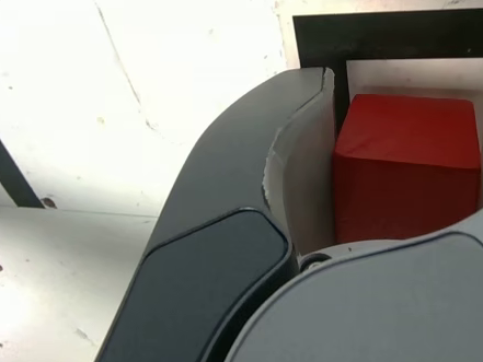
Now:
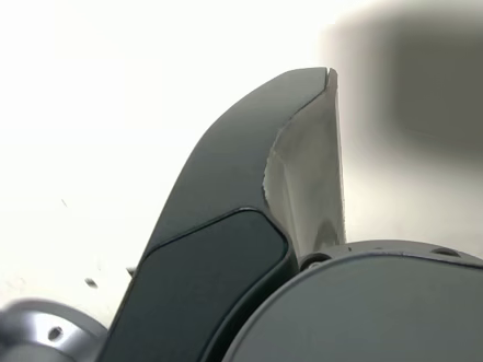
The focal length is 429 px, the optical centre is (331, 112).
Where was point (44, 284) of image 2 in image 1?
out of view
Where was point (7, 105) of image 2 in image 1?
out of view
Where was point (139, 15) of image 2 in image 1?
out of view
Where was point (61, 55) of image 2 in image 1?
out of view
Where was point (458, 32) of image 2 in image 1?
out of view
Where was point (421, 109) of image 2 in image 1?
out of view
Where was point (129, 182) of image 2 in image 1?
out of view
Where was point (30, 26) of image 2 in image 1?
out of view
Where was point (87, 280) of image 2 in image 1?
out of view
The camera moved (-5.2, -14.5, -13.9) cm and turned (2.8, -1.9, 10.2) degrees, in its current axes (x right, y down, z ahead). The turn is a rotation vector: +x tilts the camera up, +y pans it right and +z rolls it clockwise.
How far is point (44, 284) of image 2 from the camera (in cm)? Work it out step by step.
In image 1: out of view, so can't triangulate
Estimated depth ≈ 34.5 cm
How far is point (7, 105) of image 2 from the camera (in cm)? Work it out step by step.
In image 1: out of view, so can't triangulate
Estimated depth ≈ 25.2 cm
